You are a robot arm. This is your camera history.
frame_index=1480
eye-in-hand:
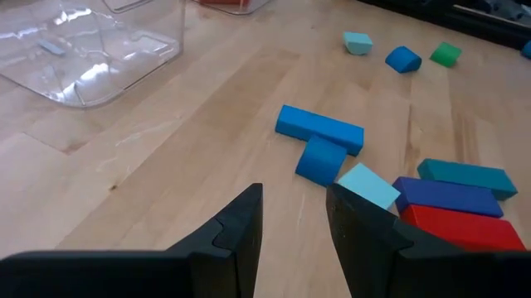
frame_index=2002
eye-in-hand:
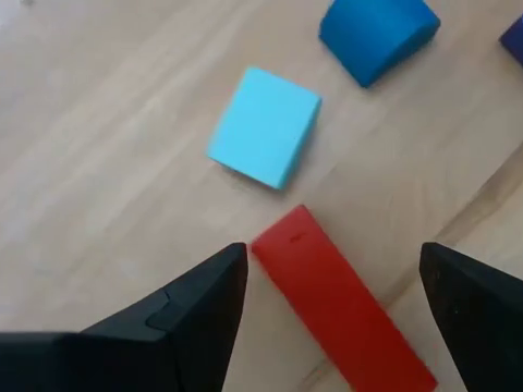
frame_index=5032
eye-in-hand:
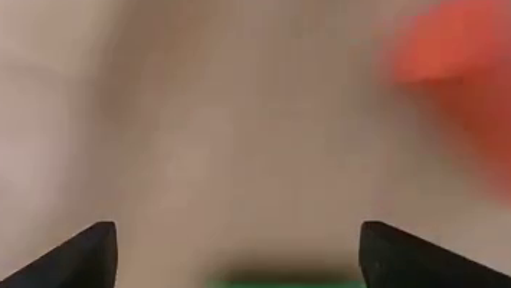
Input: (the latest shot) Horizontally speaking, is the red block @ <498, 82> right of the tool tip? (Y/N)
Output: Y
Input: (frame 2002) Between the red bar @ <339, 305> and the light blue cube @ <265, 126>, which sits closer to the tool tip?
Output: the red bar
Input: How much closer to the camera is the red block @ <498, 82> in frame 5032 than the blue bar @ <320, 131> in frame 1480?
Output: 10.0 centimeters
